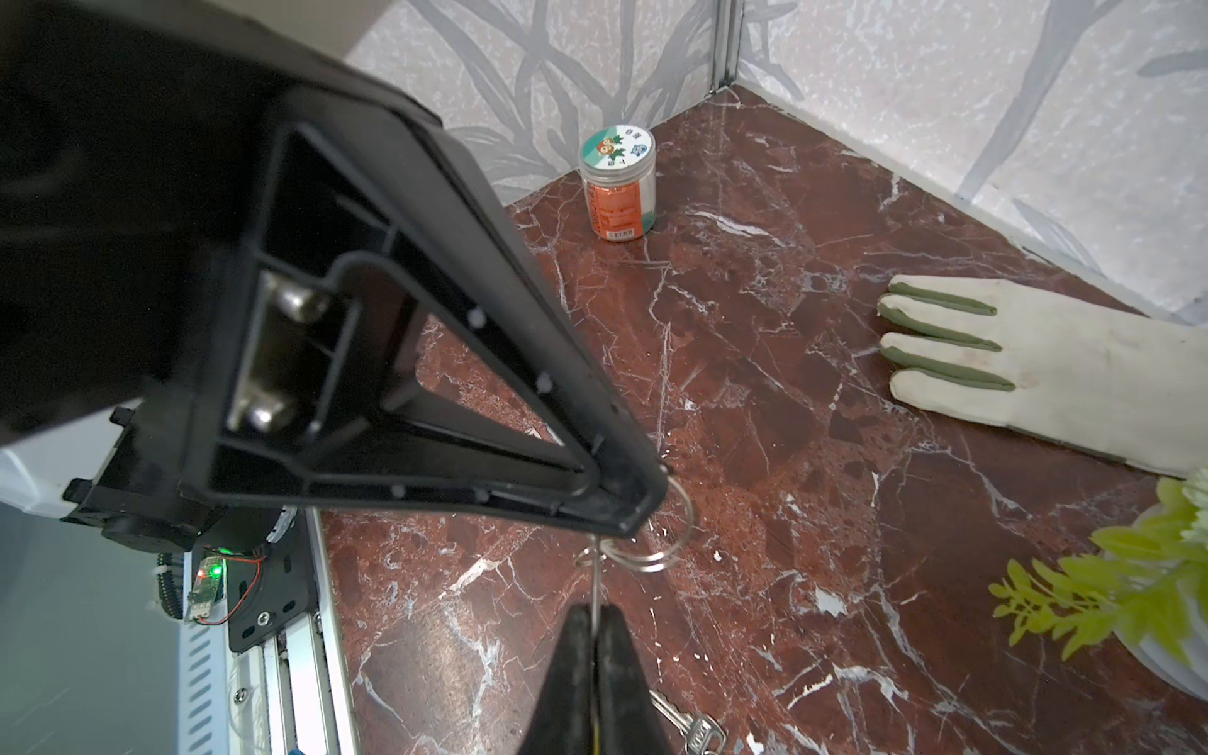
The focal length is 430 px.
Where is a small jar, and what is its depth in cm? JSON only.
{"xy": [618, 153], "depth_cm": 45.3}
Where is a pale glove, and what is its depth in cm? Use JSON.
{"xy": [1059, 368], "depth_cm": 33.9}
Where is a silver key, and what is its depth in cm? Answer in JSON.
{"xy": [698, 727], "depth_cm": 27.8}
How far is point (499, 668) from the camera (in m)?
0.316
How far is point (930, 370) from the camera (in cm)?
35.5
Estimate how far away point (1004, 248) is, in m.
0.418
